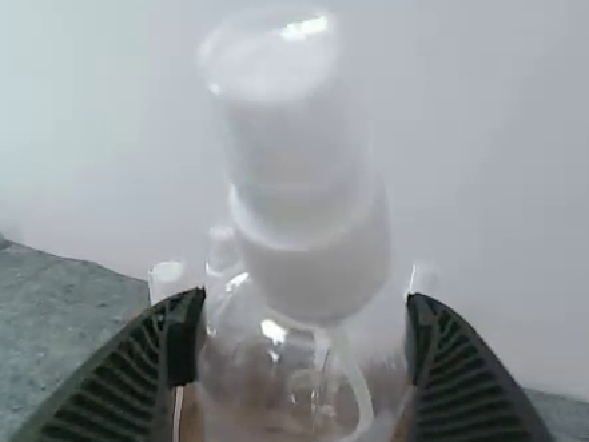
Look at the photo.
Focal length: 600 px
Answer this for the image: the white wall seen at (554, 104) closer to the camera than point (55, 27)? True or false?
true
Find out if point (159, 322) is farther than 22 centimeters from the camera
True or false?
false
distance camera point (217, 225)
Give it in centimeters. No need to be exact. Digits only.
53
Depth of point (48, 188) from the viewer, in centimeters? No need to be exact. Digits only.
57
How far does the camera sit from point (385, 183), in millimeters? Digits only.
470
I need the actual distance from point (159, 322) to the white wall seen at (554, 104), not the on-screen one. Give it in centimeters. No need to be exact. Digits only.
38
